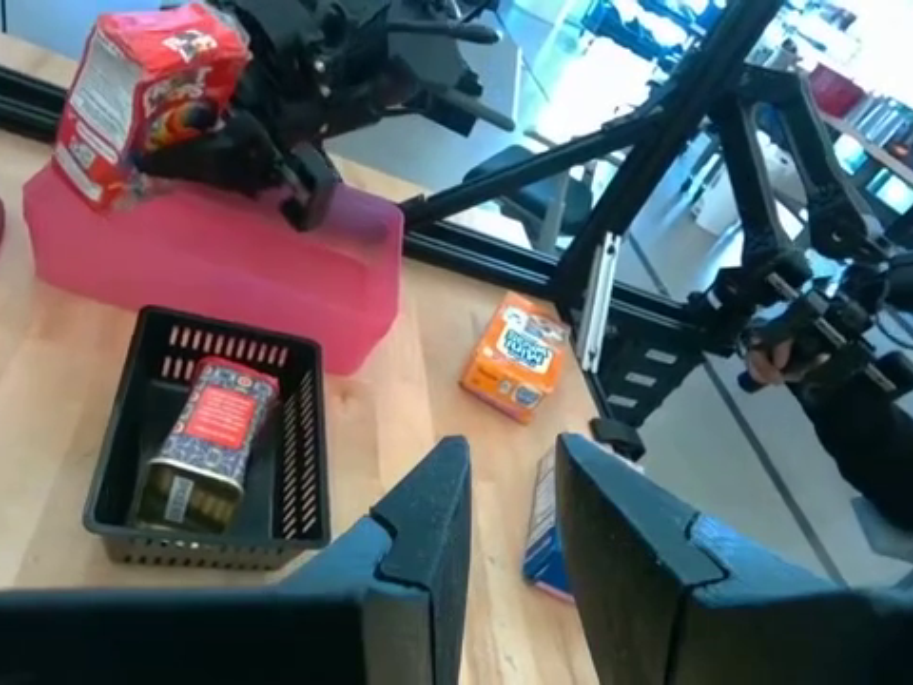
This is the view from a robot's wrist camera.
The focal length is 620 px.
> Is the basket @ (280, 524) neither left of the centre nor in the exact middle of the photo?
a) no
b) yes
a)
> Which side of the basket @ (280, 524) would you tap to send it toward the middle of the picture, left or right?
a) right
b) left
b)
